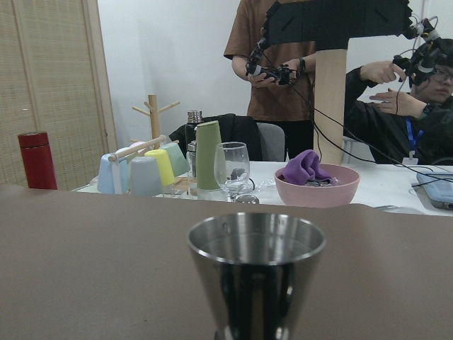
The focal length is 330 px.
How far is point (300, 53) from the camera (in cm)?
150.0
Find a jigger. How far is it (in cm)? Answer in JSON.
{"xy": [277, 247], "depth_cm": 17.2}
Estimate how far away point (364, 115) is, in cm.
139.1
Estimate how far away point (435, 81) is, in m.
1.263
